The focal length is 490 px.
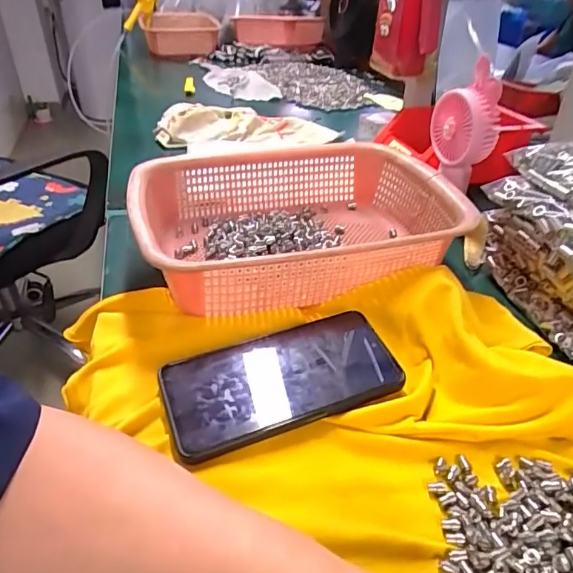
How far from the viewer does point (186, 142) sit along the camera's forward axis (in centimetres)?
75.2

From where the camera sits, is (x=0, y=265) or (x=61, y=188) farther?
(x=61, y=188)

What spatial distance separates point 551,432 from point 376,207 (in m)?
0.320

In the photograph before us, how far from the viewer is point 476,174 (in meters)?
0.586

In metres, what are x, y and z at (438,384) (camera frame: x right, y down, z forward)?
(0.113, 0.073, 0.363)

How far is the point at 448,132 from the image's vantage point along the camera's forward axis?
0.511 metres

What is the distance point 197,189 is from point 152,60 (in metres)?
1.012

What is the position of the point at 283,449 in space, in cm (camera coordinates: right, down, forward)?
(-0.2, 10.6, 31.6)

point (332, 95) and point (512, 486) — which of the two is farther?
point (332, 95)

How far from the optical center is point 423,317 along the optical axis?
374mm

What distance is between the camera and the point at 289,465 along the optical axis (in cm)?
30.6

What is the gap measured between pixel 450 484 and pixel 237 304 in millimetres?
199

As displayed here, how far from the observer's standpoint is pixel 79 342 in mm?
412

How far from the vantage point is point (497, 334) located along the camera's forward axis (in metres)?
0.405

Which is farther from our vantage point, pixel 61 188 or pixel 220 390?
pixel 61 188

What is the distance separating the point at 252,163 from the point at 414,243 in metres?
0.217

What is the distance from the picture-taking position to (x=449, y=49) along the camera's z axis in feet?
2.697

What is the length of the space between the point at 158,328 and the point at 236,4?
117.0 centimetres

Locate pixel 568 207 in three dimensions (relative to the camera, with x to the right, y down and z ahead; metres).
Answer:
(0.216, -0.060, 0.374)

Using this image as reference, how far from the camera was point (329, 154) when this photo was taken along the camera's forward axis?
1.800ft

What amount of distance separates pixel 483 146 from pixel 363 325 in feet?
0.810

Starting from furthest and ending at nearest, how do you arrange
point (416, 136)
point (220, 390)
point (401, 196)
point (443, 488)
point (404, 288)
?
1. point (416, 136)
2. point (401, 196)
3. point (404, 288)
4. point (220, 390)
5. point (443, 488)

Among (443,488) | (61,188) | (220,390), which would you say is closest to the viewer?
(443,488)
